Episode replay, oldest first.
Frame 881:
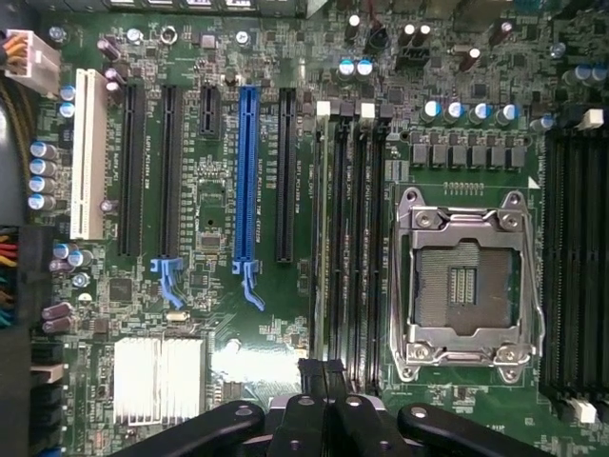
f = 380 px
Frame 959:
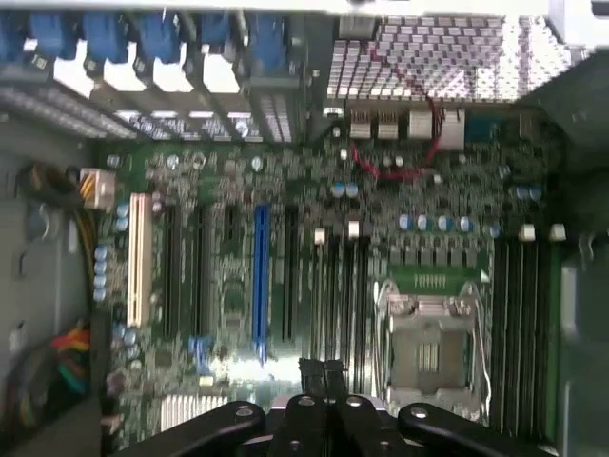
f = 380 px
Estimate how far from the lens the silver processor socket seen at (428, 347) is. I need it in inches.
roughly 10.0 inches
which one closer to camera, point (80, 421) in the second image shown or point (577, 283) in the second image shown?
point (80, 421) in the second image shown
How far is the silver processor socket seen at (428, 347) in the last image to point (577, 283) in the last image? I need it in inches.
roughly 4.2 inches
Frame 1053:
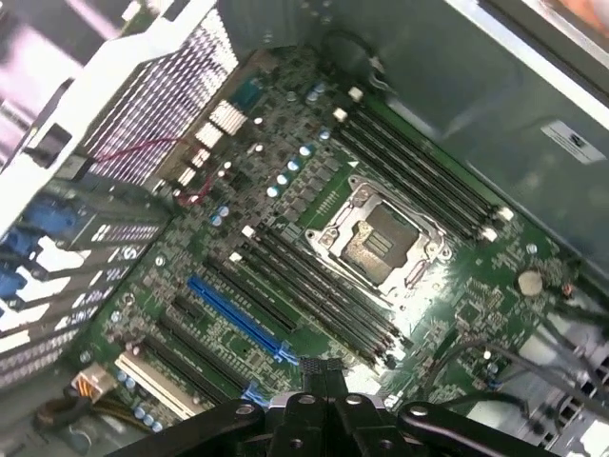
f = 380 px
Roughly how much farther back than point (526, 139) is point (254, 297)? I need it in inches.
roughly 3.1 inches
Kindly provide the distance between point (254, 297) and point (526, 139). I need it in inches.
roughly 8.4 inches
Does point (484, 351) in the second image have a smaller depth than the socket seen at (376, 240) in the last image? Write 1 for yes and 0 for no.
1
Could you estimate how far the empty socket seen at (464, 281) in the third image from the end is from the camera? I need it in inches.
roughly 7.8 inches
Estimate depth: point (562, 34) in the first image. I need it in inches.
roughly 8.0 inches
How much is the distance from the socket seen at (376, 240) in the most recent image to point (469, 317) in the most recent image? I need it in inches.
roughly 3.8 inches
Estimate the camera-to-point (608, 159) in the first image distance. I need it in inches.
roughly 7.8 inches
